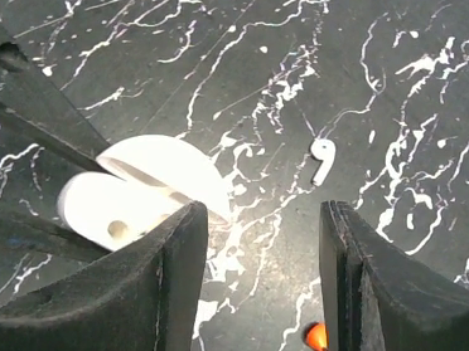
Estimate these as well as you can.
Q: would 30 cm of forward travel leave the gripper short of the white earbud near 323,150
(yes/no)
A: no
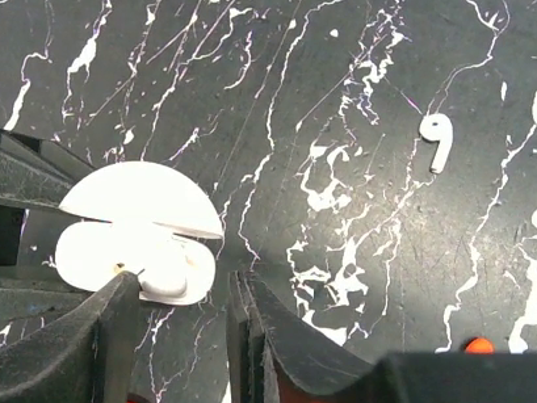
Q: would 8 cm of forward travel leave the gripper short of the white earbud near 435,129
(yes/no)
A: yes
